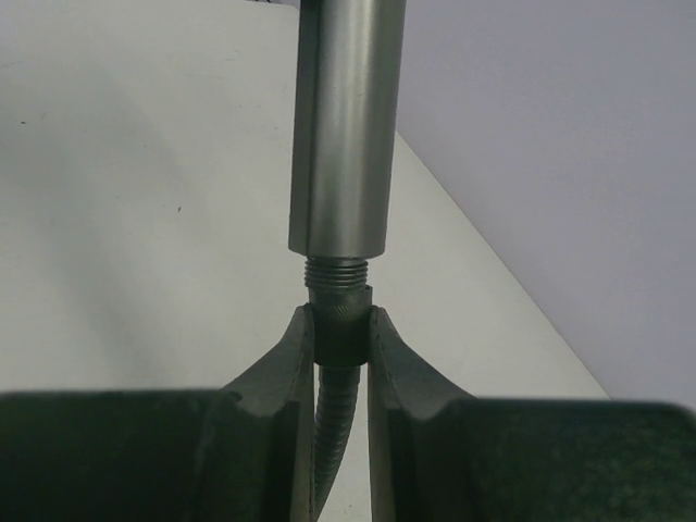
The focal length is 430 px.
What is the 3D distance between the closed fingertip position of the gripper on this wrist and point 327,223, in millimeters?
38

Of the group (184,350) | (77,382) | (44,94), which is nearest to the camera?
(77,382)

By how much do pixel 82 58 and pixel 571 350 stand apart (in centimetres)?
75.5

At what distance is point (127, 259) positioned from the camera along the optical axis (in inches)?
13.12

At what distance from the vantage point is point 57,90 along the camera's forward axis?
1.234 ft

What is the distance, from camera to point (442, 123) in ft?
2.26

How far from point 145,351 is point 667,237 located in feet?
2.09

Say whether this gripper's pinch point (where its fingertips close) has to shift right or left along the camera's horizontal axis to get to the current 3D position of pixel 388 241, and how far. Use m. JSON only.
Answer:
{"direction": "right", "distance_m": 0.052}

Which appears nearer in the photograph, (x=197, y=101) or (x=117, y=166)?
(x=117, y=166)

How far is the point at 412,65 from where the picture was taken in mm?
683

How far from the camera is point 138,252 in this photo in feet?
1.12

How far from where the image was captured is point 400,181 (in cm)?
64.4

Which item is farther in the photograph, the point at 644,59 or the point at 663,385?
the point at 663,385

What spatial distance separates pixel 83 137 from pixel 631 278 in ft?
2.28

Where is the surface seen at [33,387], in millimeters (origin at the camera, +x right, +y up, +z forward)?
(-194, -74, 258)

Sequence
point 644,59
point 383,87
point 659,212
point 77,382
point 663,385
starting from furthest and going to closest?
1. point 663,385
2. point 659,212
3. point 644,59
4. point 77,382
5. point 383,87

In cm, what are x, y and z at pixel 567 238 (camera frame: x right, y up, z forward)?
(33.0, 4.3, 64.0)

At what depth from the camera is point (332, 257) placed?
0.423 feet

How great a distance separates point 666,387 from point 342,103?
739 mm

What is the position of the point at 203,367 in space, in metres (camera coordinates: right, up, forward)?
(-0.112, -0.077, 0.325)

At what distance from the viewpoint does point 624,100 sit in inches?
21.13

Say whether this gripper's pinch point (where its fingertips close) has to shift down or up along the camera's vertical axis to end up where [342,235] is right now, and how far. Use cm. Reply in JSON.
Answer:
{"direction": "up", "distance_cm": 2.7}

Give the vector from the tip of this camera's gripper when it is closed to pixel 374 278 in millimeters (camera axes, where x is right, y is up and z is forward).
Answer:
(31, 3, 343)

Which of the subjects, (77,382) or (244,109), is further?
(244,109)

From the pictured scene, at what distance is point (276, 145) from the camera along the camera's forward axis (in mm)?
513

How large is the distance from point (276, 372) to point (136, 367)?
0.25 metres

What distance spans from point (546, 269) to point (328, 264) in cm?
63.2
